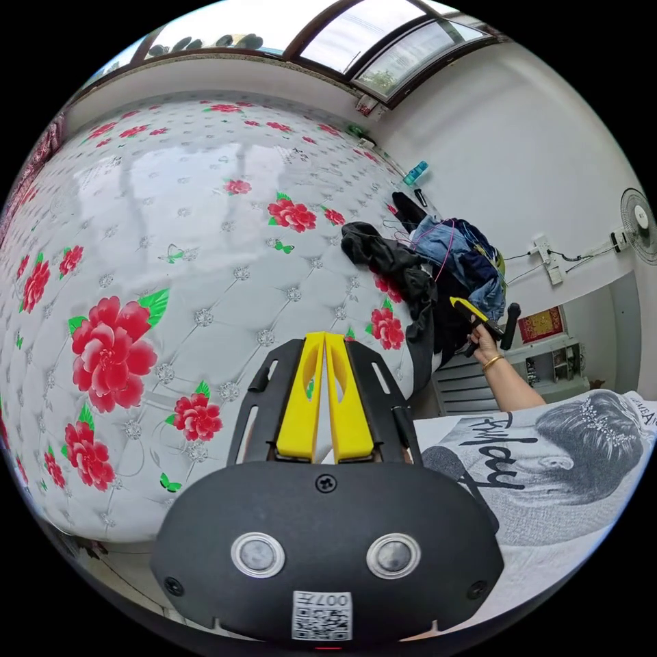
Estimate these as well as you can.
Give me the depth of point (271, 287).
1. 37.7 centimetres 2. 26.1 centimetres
1
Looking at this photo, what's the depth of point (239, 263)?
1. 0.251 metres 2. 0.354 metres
2
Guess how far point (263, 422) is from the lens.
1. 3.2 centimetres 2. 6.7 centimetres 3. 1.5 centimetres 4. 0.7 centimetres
2
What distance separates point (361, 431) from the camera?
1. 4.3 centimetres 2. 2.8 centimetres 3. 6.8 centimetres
3
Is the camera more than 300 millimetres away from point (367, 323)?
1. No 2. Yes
2
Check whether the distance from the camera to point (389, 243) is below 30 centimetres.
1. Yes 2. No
2
